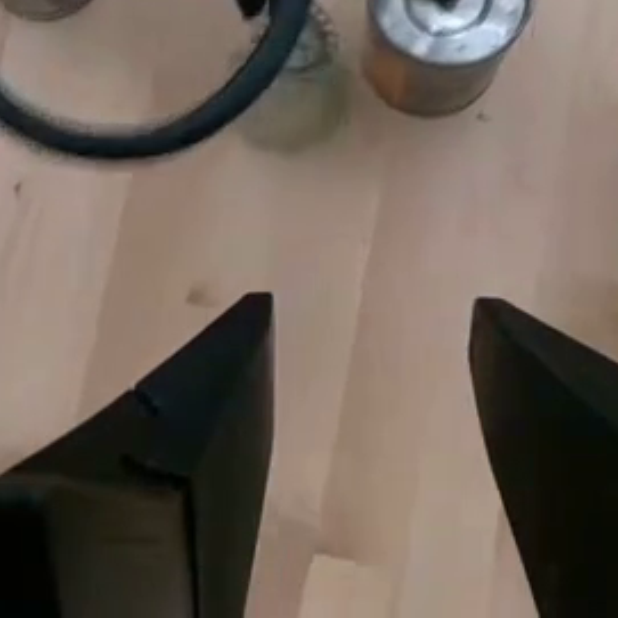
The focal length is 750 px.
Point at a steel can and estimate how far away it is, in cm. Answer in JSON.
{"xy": [438, 44], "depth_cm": 33.0}
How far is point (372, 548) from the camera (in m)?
0.39
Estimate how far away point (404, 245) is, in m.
0.41
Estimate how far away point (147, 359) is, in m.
0.41
